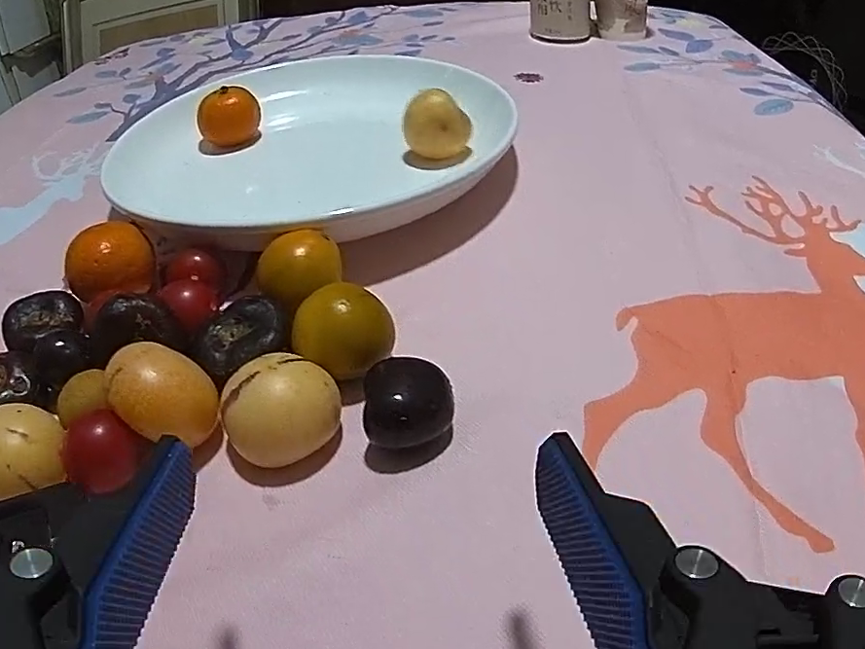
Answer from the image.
Horizontally speaking, does the pale yellow fruit at (279, 410) need to move left or right to be in the middle of the image?
(a) left
(b) right
b
With fingers that open to 2 centimetres, is the pale yellow fruit at (279, 410) narrow enough for the gripper to close around it?
(a) Yes
(b) No
b
Which side of the image should the yellow round fruit at (302, 261) move toward to become horizontally centred?
(a) right
(b) left
a
As seen in the frame, should the pale yellow fruit at (279, 410) be carried up or down to reach the yellow round fruit at (302, 261)?
(a) down
(b) up
b
